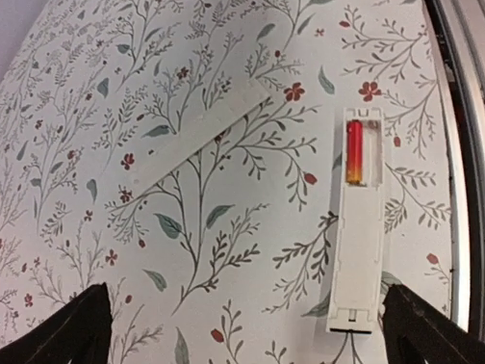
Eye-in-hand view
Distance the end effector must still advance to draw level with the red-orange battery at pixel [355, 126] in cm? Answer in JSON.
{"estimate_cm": 13.7}
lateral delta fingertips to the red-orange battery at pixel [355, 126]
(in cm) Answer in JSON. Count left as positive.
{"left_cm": -7.4}
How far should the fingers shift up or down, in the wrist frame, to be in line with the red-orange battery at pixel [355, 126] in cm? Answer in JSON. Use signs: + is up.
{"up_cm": 0.3}
